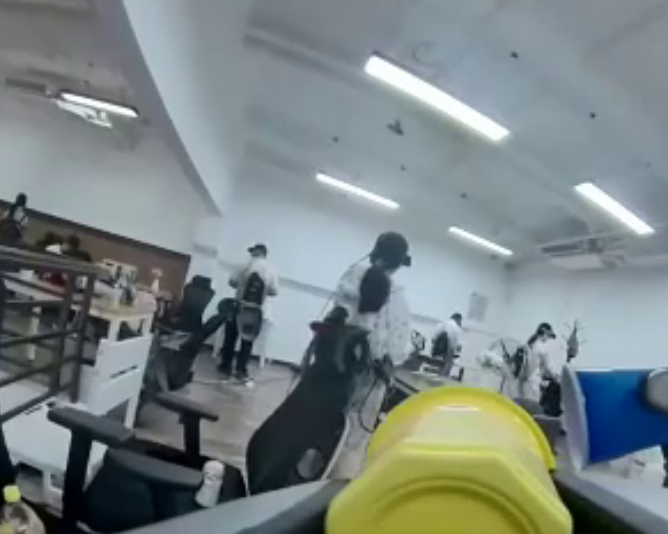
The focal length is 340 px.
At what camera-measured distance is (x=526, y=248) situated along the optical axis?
17.238 ft

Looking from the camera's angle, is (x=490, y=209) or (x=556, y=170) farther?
(x=490, y=209)

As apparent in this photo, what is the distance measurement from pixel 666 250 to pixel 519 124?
9.042ft

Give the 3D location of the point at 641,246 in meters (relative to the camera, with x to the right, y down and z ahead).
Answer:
(4.170, -0.398, 3.558)

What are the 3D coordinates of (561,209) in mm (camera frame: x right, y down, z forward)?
(3142, -899, 4176)

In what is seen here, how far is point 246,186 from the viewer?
5538 millimetres

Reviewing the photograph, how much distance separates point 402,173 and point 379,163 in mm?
376

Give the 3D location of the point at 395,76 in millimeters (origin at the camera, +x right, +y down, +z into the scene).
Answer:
(369, -1349, 2293)

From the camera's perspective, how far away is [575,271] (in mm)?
4767

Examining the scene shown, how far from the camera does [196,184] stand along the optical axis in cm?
400.4

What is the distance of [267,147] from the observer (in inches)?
211.90

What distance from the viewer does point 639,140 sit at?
8.248ft

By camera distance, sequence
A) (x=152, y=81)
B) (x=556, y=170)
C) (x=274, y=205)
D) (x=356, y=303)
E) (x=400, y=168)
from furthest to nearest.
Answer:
(x=274, y=205) > (x=400, y=168) > (x=556, y=170) > (x=152, y=81) > (x=356, y=303)

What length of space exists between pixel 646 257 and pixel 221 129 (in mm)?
5563

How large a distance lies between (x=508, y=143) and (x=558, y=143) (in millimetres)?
577

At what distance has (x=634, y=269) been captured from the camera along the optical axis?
374.4 cm

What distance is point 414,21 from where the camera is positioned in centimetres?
255.4

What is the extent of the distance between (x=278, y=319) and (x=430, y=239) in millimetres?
2853

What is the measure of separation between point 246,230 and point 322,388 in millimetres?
4754

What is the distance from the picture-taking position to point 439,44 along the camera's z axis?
2.69 meters

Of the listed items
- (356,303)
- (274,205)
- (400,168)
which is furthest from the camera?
(274,205)

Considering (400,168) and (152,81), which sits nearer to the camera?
(152,81)

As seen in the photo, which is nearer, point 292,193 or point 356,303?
point 356,303
